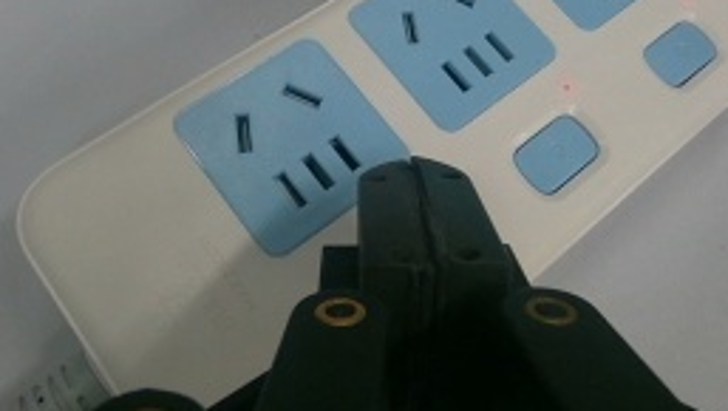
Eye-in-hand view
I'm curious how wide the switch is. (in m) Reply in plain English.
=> I'd say 0.011 meters.
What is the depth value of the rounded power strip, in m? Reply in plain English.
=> It's about 0.125 meters away.
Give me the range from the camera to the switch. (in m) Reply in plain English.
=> About 0.125 meters.
